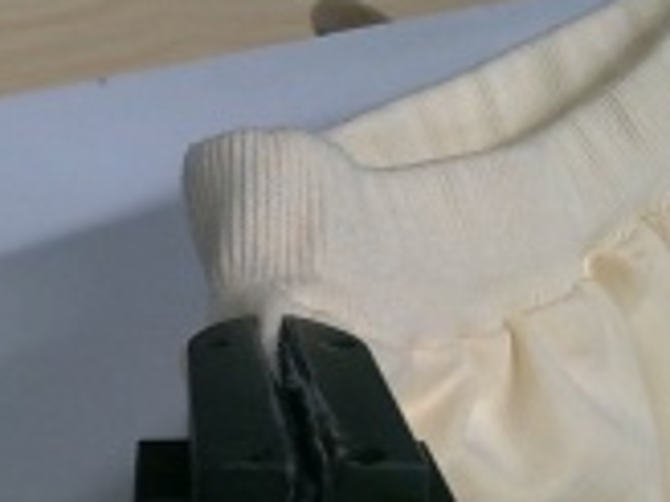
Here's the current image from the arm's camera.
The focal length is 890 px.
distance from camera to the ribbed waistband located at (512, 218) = 18.8 cm
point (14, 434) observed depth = 17.9 cm
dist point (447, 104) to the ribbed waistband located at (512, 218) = 2.8 cm
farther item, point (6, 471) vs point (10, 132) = point (10, 132)
